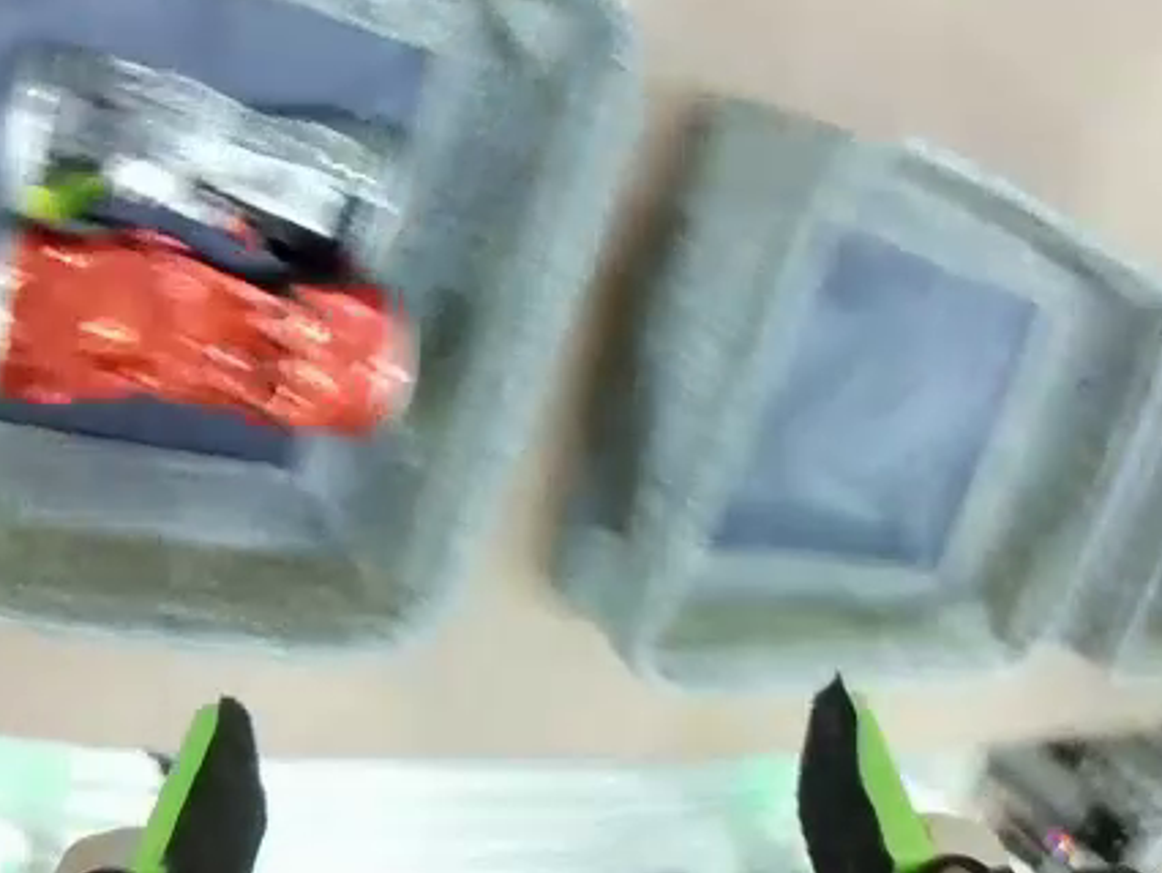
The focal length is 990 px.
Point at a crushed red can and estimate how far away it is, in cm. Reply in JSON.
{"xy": [115, 317], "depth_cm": 27.2}
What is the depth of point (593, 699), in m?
0.463
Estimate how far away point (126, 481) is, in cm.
33.3
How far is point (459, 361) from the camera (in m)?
0.325
